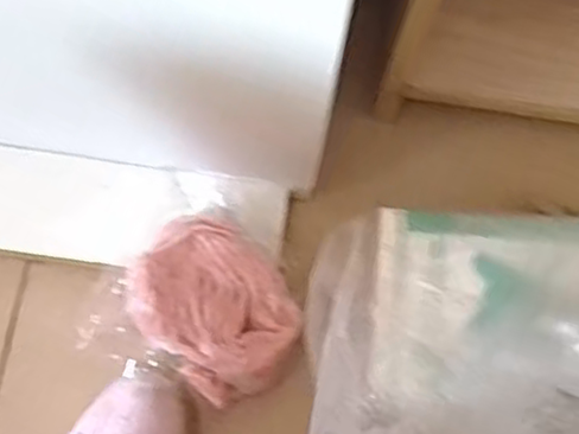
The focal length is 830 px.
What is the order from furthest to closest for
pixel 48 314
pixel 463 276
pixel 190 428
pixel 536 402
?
pixel 48 314 → pixel 190 428 → pixel 463 276 → pixel 536 402

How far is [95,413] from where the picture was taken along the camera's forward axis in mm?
561

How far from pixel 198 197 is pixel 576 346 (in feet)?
0.925

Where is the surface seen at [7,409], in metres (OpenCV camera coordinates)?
(-0.198, 0.135, 0.581)

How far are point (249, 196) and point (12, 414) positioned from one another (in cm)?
22.8

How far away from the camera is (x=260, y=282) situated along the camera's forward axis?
0.574 meters

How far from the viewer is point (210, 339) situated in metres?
0.557

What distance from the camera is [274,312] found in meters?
0.568

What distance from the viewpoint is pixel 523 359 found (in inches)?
16.83

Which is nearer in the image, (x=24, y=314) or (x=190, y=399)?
(x=190, y=399)

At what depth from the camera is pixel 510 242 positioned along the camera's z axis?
0.483 meters

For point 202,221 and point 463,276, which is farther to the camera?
point 202,221

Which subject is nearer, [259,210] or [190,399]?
[190,399]

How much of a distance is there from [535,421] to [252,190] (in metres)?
0.282

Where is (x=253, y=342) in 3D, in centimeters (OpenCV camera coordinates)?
(-2.4, 8.4, 55.6)

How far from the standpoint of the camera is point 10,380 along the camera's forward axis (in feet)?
1.934

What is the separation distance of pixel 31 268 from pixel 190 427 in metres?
0.180

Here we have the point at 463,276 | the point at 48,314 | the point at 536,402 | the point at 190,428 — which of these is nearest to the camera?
the point at 536,402

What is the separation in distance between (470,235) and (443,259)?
0.023 metres

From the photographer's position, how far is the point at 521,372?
424 millimetres

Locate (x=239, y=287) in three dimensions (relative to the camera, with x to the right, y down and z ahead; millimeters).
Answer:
(-35, 49, 570)

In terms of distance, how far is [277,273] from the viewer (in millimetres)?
582

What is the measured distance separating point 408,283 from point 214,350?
0.156 metres
